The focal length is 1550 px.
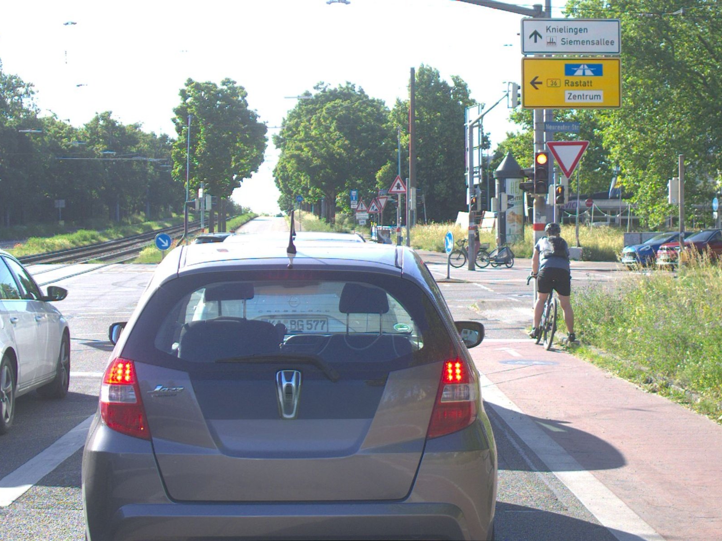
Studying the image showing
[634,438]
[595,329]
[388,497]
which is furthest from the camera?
[595,329]

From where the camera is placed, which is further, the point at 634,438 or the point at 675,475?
the point at 634,438

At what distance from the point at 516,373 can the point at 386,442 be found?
38.7ft

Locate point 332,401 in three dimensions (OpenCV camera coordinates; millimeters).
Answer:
(-109, 491, 5850)

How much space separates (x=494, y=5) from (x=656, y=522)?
22087 millimetres

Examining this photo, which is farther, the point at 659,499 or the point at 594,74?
the point at 594,74

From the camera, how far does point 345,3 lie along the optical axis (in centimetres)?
2675

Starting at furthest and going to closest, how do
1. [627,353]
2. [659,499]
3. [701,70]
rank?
1. [701,70]
2. [627,353]
3. [659,499]

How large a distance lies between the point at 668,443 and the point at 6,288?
5180 millimetres

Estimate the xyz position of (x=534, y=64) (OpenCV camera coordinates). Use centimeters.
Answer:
(333, -393, 2965)

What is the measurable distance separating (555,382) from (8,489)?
8.17 meters

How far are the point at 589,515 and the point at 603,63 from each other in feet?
73.0

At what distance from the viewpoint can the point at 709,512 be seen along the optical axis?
880 cm

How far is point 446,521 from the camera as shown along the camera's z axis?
5881mm

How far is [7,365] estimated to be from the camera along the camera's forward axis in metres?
11.4

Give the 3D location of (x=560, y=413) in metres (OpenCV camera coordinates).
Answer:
(1.77, 1.26, 13.78)

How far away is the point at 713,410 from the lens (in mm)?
13683

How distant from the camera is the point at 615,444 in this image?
1169 centimetres

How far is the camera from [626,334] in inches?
733

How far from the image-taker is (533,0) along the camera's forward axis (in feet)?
97.7

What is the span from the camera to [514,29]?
30.0 meters

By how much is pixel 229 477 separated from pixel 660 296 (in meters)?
18.2

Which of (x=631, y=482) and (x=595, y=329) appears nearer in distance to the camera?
(x=631, y=482)
